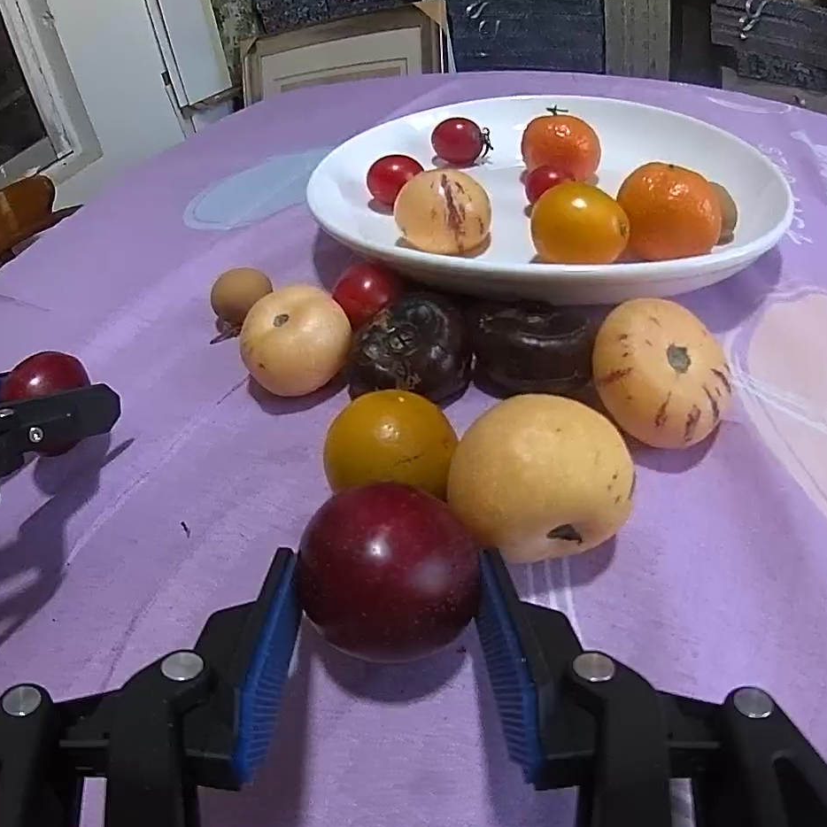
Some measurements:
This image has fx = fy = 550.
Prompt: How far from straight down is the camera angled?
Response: ~45 deg.

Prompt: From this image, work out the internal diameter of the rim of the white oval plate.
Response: ~9.9 inches.

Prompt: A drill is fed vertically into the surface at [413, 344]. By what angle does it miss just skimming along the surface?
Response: ~75 deg.

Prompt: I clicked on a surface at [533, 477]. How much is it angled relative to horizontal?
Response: ~40 deg.

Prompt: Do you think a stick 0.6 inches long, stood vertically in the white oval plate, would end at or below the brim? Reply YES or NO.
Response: YES.

